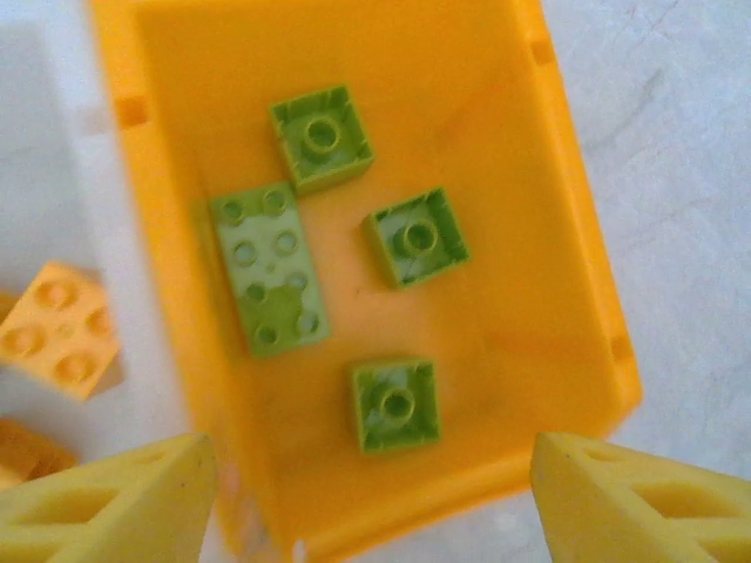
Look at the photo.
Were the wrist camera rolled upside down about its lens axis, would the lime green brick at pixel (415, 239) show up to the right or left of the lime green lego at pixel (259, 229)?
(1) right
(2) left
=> (2)
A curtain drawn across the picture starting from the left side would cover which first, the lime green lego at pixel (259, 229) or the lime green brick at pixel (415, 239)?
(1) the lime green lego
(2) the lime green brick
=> (1)
